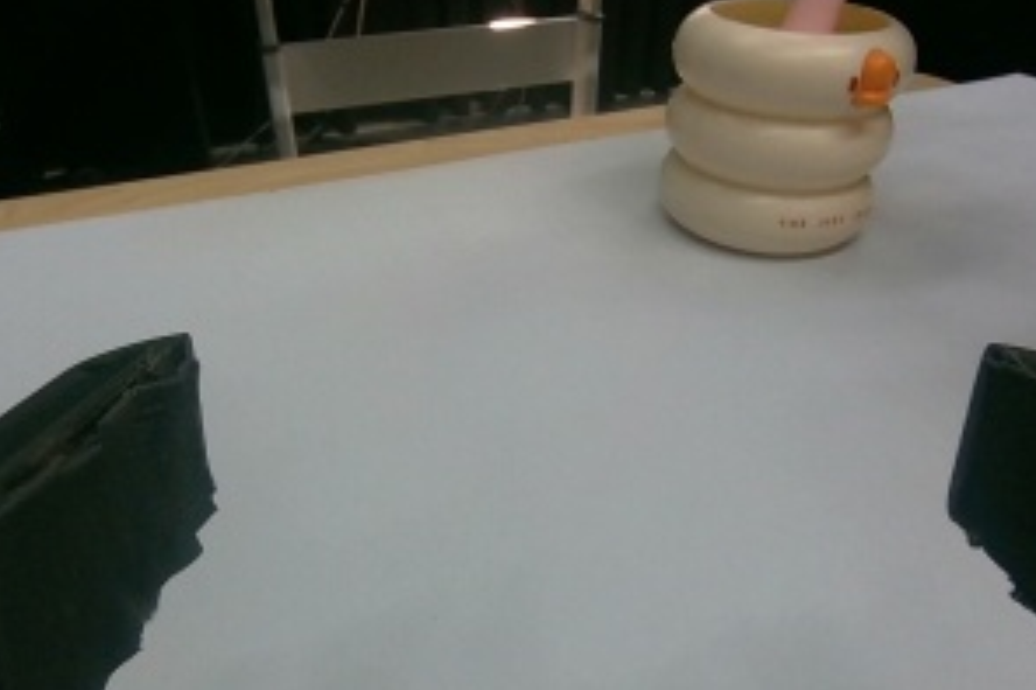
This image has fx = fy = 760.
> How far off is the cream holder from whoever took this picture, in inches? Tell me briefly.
12.3 inches from the camera.
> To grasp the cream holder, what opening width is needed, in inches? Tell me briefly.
Roughly 3.7 inches.
